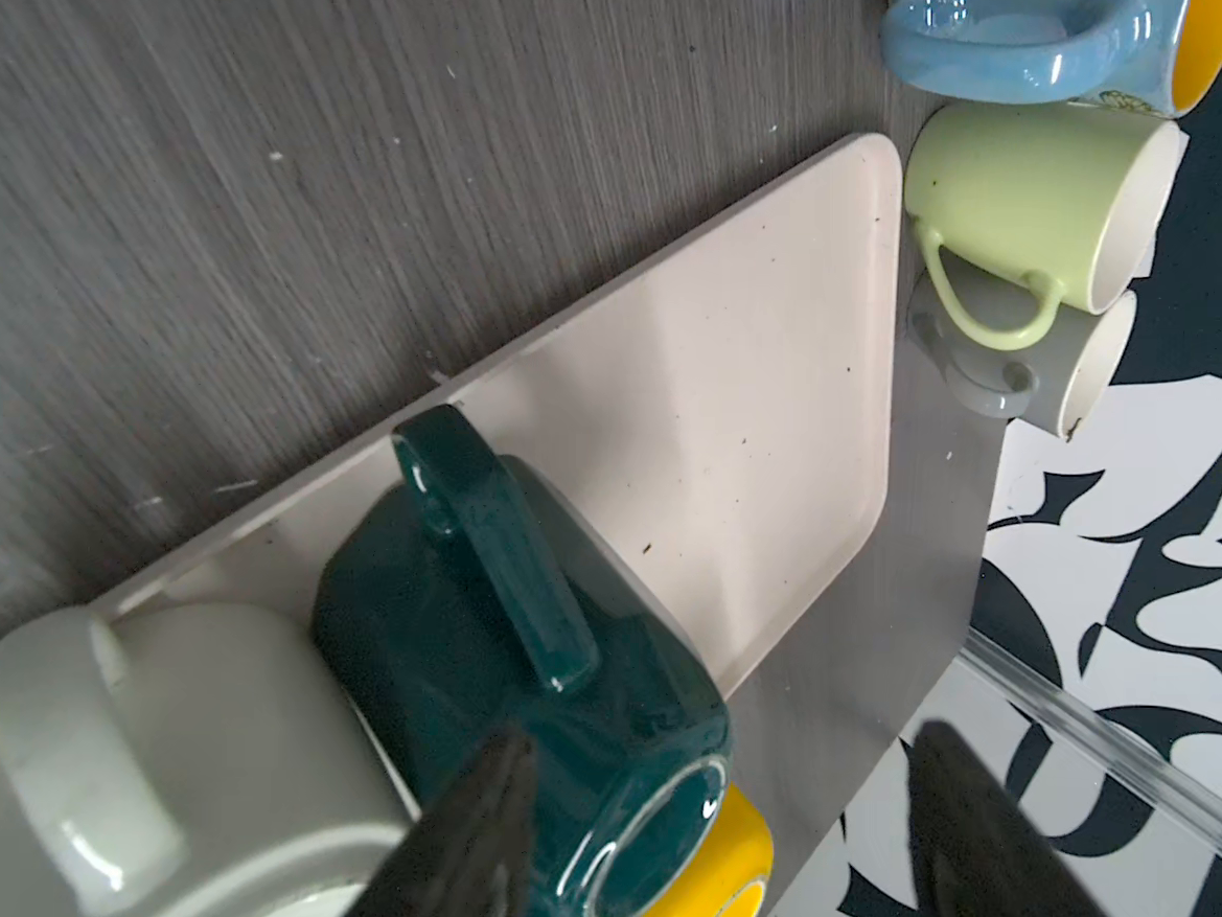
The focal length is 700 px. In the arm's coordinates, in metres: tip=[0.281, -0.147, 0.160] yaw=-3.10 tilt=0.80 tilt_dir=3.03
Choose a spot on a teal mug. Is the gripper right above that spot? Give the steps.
Teal mug: at (483, 620)
Going straight down, the gripper lands at: (292, 342)
Error right in the image ≈ 0.008 m
Error up in the image ≈ -0.054 m
Image right, in the arm's axes = (cos(yaw), sin(yaw)) = (cos(-3.10), sin(-3.10)) = (-0.999, -0.042)
Image up, in the arm's axes = (-sin(yaw), cos(yaw)) = (0.042, -0.999)
Move = error right · image right + error up · image up = 0.008 · (-0.999, -0.042) + (-0.054) · (0.042, -0.999) = (-0.010, 0.054) m
Goal = tip + move = (0.281, -0.147) + (-0.010, 0.054) = (0.271, -0.093) m
Length of the move = √((-0.010)² + 0.054²) = 0.055 m
Lined up (within 0.02 m)? 0.055 ≥ 0.02, so no
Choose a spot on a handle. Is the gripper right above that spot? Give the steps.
Handle: at (469, 494)
Going straight down, the gripper lands at: (292, 342)
Error right in the image ≈ 0.015 m
Error up in the image ≈ -0.025 m
Image right, in the arm's axes = (cos(yaw), sin(yaw)) = (cos(-3.10), sin(-3.10)) = (-0.999, -0.042)
Image up, in the arm's axes = (-sin(yaw), cos(yaw)) = (0.042, -0.999)
Move = error right · image right + error up · image up = 0.015 · (-0.999, -0.042) + (-0.025) · (0.042, -0.999) = (-0.016, 0.024) m
Goal = tip + move = (0.281, -0.147) + (-0.016, 0.024) = (0.265, -0.123) m
Length of the move = √((-0.016)² + 0.024²) = 0.029 m
Lined up (within 0.02 m)? 0.029 ≥ 0.02, so no
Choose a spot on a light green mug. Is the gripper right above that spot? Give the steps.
Light green mug: at (1034, 185)
Going straight down, the gripper lands at: (292, 342)
Error right in the image ≈ 0.277 m
Error up in the image ≈ -0.012 m (measured in the arm's xy plane; from this camera angle, the point appears above the landing spot)
Image right, in the arm's axes = (cos(yaw), sin(yaw)) = (cos(-3.10), sin(-3.10)) = (-0.999, -0.042)
Image up, in the arm's axes = (-sin(yaw), cos(yaw)) = (0.042, -0.999)
Move = error right · image right + error up · image up = 0.277 · (-0.999, -0.042) + (-0.012) · (0.042, -0.999) = (-0.277, 0.000) m
Goal = tip + move = (0.281, -0.147) + (-0.277, 0.000) = (0.004, -0.147) m
Length of the move = √((-0.277)² + 0.000²) = 0.277 m
Lined up (within 0.02 m)? 0.277 ≥ 0.02, so no
